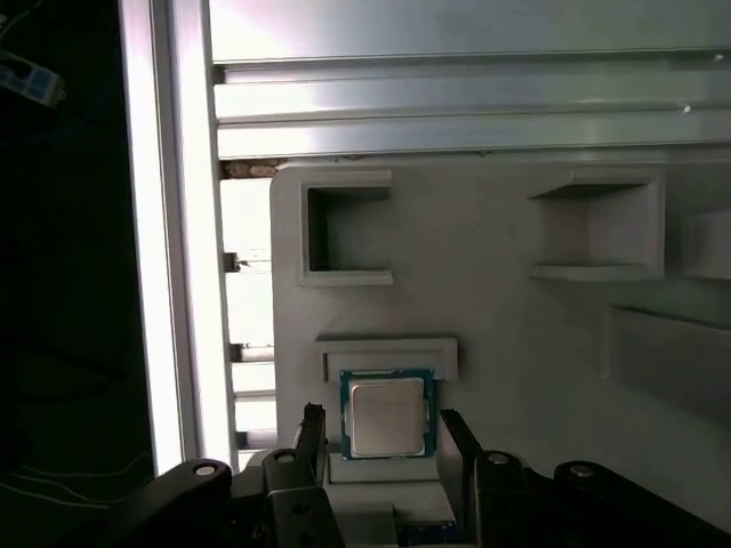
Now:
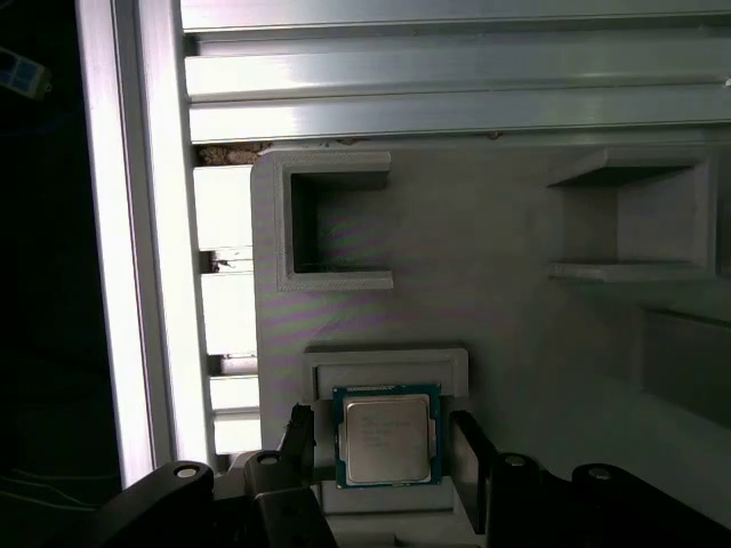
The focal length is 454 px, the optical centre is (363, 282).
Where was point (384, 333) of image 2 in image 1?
[385, 326]
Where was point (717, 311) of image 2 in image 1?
[677, 308]
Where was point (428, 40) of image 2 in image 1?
[425, 71]
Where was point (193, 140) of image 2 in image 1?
[220, 157]
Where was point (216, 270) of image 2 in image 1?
[237, 269]
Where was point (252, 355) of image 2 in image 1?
[269, 345]
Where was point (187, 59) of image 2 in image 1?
[216, 87]
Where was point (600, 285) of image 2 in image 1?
[574, 285]
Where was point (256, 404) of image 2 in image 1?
[272, 388]
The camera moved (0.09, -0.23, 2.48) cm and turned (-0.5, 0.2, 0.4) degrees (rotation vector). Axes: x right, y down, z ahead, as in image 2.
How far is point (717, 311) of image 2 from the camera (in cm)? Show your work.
In image 1: (677, 308)
Lens distortion: small
Corrected for the turn = (677, 308) rotated by (0.5, -0.2, -0.4) degrees = (675, 302)
Disparity in x = 675 - 717 = -42 px
Pixels from centre = 675 - 363 = 312 px
Depth = (focal length * move right - pixels from centre * move ahead) / disparity = (454 * 0.09 - 312 * 2.48) / (-42) = (40.86 - 773.76) / (-42) = -732.9 / (-42) = 17.4 cm
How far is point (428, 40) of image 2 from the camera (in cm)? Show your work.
In image 1: (425, 71)
Lens distortion: small
Corrected for the turn = (425, 71) rotated by (0.5, -0.2, -0.4) degrees = (422, 66)
Disparity in y = 66 - 40 = 26 px
Pixels from centre = 66 - 282 = -216 px
Depth = (focal length * move down - pixels from centre * move ahead) / disparity = (454 * (-0.23) - (-216) * 2.48) / 26 = (-104.42 - (-535.68)) / 26 = 431.26 / 26 = 16.6 cm
